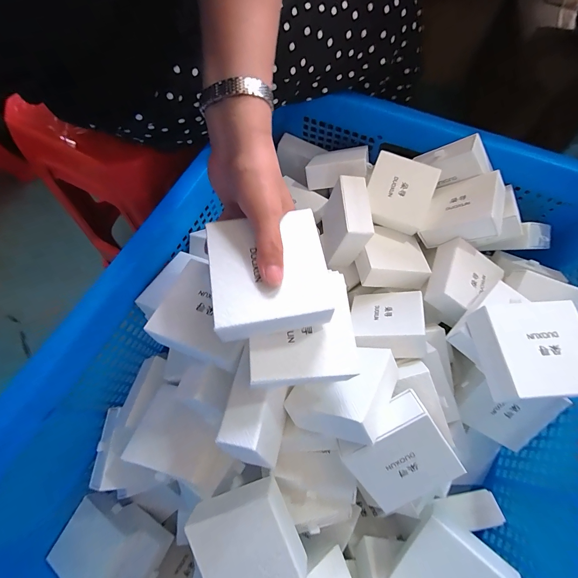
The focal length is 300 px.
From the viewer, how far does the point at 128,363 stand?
0.410 metres

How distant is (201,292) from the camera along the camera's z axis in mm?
310

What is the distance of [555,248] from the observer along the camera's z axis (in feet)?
1.526

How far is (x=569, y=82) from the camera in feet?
2.872

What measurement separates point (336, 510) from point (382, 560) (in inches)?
4.09

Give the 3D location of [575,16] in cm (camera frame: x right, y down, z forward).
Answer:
(98.8, -94.2, 105.1)

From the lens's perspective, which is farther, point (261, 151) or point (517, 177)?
point (517, 177)

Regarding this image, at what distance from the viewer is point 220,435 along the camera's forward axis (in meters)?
0.250

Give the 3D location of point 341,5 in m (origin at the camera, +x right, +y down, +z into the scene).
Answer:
(0.065, -0.356, 0.381)

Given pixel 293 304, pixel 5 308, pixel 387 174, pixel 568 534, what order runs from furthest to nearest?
pixel 5 308, pixel 387 174, pixel 568 534, pixel 293 304

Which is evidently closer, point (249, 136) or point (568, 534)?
point (249, 136)

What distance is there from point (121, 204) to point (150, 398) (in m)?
0.327

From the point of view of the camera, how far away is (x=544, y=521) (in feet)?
1.055

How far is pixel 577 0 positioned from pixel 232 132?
63.37 inches

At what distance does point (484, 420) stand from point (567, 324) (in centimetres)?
15.5

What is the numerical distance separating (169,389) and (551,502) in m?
0.444

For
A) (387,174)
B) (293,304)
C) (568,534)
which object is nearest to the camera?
(293,304)

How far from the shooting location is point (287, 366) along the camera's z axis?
9.58 inches

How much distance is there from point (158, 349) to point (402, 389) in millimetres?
356

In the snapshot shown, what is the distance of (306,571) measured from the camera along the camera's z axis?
0.300 m

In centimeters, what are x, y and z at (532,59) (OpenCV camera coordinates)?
(78.3, -73.8, 97.6)

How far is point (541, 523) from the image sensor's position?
325 mm

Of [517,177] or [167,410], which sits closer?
[167,410]
